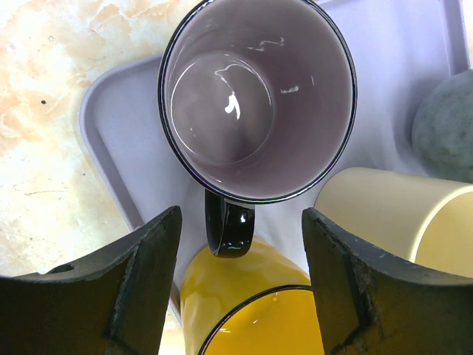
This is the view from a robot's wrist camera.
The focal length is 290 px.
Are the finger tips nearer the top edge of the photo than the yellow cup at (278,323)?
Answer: yes
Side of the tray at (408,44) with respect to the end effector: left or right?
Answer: right
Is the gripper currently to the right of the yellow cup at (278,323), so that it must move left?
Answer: no
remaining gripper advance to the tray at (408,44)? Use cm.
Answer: 16 centimeters
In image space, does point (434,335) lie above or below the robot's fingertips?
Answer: below
